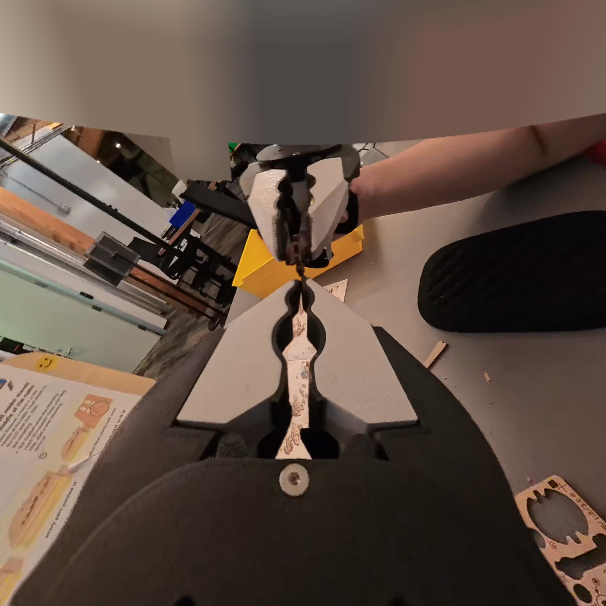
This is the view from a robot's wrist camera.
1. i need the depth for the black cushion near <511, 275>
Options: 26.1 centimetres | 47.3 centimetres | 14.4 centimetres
26.1 centimetres
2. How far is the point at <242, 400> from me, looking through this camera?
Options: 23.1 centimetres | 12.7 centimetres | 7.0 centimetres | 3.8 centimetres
7.0 centimetres
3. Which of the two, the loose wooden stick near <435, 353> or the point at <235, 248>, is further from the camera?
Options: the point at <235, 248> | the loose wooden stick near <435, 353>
the point at <235, 248>
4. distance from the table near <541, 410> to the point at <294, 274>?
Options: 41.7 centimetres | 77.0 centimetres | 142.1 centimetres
41.7 centimetres
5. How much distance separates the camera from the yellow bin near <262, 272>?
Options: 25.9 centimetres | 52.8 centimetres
52.8 centimetres
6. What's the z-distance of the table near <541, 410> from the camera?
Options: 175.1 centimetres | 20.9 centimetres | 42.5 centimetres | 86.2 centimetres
20.9 centimetres
